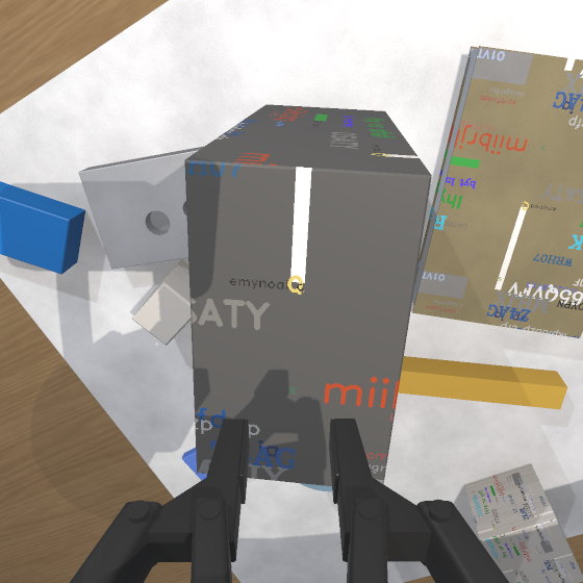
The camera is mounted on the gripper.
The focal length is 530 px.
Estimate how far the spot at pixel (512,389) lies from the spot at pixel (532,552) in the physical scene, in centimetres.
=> 13
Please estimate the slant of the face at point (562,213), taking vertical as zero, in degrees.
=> 90
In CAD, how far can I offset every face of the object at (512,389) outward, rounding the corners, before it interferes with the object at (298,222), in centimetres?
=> 5
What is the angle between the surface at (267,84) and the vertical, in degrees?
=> 90
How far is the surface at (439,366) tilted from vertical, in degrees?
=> 0
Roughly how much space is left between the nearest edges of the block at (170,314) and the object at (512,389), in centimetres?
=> 13
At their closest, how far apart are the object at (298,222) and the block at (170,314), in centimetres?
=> 4
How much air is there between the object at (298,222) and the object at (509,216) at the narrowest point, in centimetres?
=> 3
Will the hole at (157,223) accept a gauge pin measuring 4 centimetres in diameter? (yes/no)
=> no
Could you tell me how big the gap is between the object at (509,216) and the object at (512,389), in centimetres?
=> 4
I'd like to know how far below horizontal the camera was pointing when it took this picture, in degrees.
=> 65
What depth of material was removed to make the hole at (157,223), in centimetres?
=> 1
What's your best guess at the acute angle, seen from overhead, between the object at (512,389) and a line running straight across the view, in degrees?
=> 3
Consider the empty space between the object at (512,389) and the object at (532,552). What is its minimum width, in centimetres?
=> 7
